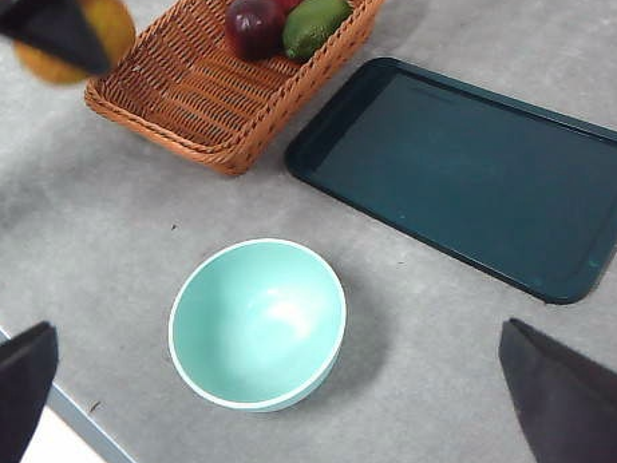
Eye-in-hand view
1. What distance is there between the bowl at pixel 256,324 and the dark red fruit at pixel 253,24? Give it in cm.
approx. 28.8 cm
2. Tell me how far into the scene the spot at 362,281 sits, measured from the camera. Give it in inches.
approx. 18.2 in
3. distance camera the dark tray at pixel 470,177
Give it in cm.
approx. 49.4 cm
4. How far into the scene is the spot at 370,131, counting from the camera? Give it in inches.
approx. 21.2 in
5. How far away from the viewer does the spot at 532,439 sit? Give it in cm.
approx. 11.5 cm
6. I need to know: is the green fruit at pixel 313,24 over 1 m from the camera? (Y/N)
N
